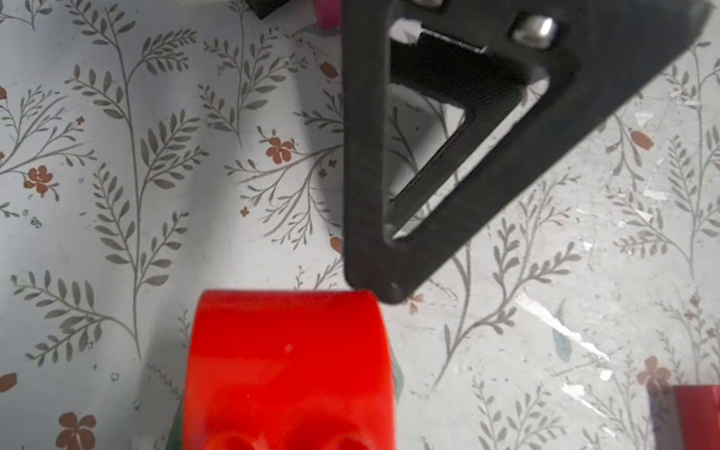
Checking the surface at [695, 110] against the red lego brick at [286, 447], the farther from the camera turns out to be the surface at [695, 110].
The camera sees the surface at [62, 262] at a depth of 19.4 cm.
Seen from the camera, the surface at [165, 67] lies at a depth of 22.8 cm.
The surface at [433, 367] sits 20.7 cm from the camera.
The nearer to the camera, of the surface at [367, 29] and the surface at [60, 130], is the surface at [367, 29].
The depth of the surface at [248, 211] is 21.4 cm.
